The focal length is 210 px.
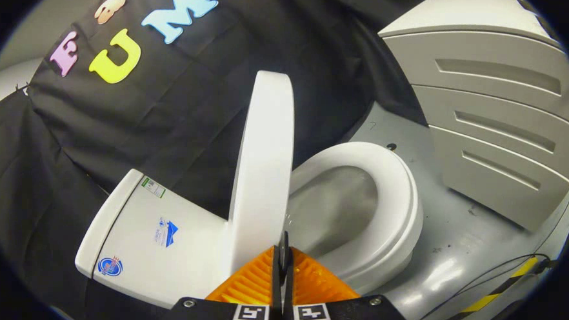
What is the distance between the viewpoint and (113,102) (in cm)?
82.5

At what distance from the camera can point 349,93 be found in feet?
3.841

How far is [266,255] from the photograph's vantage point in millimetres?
121

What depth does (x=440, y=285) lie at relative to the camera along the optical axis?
1.191ft

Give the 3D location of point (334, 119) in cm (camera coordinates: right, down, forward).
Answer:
(29.0, -26.9, 118.6)

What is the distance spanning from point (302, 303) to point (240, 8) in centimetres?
131.7

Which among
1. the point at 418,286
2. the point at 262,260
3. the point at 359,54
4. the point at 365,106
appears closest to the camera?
the point at 262,260

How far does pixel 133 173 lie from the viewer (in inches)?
17.65

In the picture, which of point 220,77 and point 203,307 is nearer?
point 203,307

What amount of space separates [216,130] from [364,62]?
3.075ft

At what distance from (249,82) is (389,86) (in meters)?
0.763

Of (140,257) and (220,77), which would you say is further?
(220,77)

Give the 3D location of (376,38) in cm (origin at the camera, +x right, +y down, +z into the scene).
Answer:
(44.4, -68.0, 79.4)

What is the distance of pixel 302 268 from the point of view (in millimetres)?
106

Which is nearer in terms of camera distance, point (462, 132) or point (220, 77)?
point (462, 132)

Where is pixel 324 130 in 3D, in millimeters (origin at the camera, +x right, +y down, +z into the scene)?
(231, -198, 1187)

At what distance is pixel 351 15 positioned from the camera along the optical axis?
0.764 m

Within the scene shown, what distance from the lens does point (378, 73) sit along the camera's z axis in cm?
100.1

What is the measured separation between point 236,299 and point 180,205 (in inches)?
19.08

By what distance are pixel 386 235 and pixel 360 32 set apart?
3.561ft

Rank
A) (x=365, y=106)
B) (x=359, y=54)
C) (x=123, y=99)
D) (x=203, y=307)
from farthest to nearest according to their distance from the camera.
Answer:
(x=365, y=106) → (x=359, y=54) → (x=123, y=99) → (x=203, y=307)

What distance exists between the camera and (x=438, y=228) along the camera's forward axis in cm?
50.1

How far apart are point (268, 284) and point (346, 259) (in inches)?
9.33
